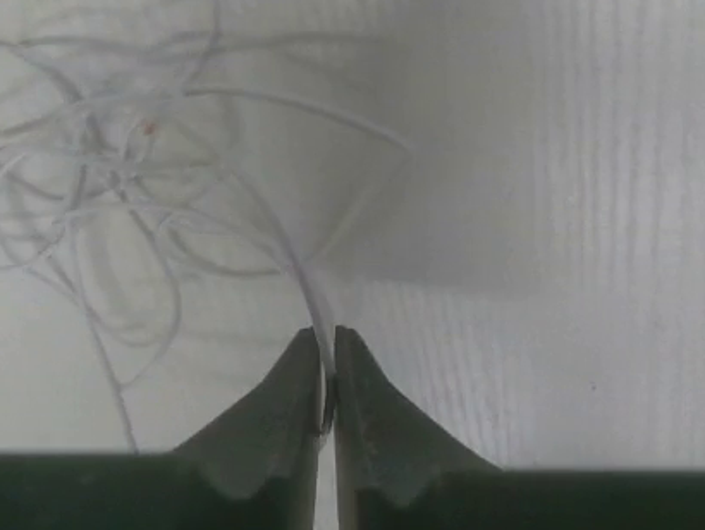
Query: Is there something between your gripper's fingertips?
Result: Yes, a pale strand is between them.
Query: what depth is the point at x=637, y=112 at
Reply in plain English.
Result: The distance from the camera to the point at x=637, y=112 is 14.2 centimetres.
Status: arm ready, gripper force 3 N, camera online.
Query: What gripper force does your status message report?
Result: 3 N
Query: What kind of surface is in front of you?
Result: A pale, whitish flat surface
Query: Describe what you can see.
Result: A loose tangle of thin, pale string or cord lies on a light surface, mostly on the left. Two dark gripper fingers reach in from the bottom, with part of the strand between their tips. The right side is mostly empty, with faint stripes and a soft shadow.
